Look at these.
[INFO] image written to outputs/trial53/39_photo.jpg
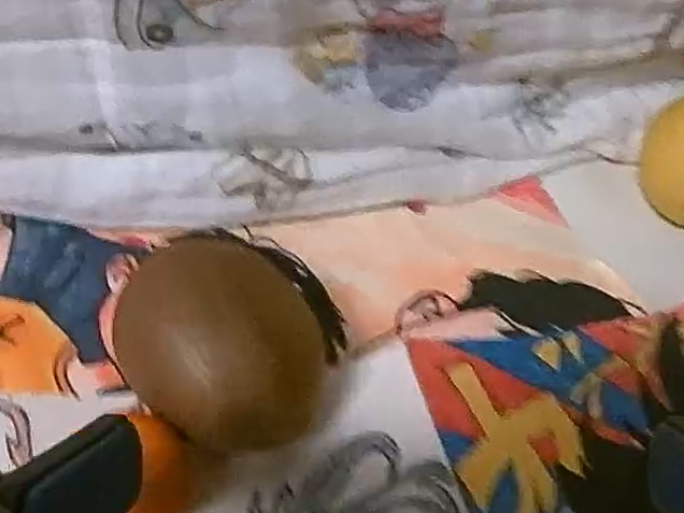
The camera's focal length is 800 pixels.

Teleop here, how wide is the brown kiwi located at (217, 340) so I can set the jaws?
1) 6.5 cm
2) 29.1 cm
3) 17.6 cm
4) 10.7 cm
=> 1)
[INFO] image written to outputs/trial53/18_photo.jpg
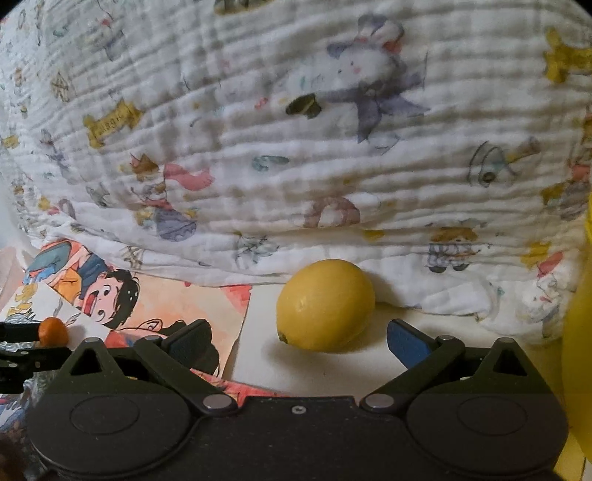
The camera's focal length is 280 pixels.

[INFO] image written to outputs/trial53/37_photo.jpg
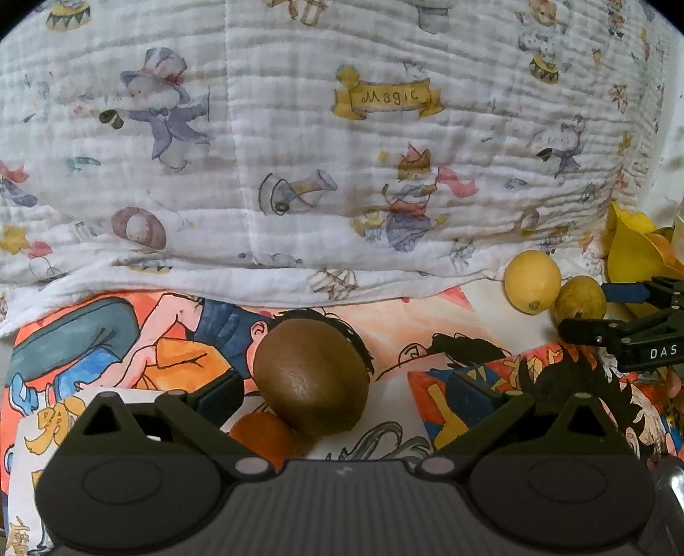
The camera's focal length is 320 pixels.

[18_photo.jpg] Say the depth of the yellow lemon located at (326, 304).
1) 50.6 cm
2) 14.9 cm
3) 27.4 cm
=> 2)
